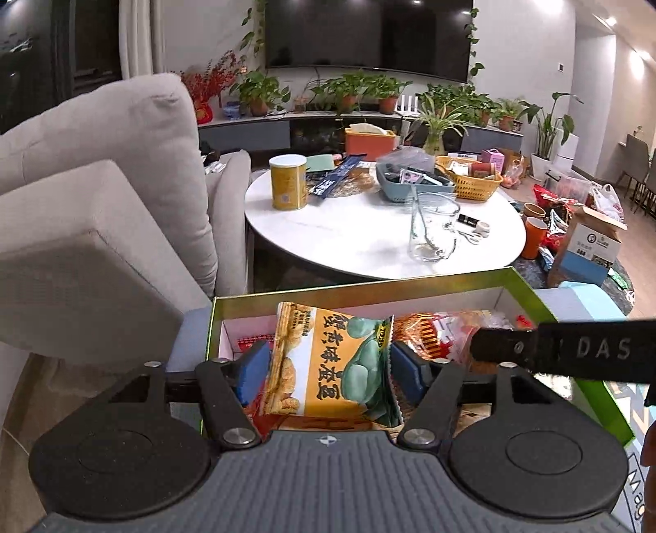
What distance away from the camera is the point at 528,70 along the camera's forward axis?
1903 millimetres

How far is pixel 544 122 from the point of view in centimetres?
203.8

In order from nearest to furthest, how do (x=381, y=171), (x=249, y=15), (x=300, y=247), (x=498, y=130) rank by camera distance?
(x=300, y=247) → (x=381, y=171) → (x=249, y=15) → (x=498, y=130)

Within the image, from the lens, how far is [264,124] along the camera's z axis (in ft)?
6.112

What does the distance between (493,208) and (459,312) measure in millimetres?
662

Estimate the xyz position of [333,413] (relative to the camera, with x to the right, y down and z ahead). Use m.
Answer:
(0.003, 0.061, 0.126)

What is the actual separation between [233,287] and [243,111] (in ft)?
5.896

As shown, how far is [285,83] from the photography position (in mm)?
1864

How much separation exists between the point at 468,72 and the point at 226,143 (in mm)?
1976

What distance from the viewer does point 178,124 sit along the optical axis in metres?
0.265

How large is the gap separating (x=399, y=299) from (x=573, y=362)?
0.612 ft

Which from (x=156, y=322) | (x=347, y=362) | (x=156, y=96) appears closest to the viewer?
(x=347, y=362)

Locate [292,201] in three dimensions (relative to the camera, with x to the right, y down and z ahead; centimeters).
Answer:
(-7.9, -16.8, 68.7)

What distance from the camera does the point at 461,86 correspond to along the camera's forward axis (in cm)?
200.0

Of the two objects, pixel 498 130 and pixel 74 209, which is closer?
pixel 74 209

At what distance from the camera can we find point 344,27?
1638mm

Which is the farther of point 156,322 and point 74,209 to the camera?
point 156,322

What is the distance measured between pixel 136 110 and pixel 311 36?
207.7 centimetres

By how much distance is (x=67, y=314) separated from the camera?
0.869ft

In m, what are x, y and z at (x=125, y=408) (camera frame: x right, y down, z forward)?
(-0.052, 0.034, 0.061)

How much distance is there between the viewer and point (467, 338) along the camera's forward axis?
0.680 ft

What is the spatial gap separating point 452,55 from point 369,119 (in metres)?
0.946

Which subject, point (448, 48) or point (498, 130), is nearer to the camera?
point (448, 48)
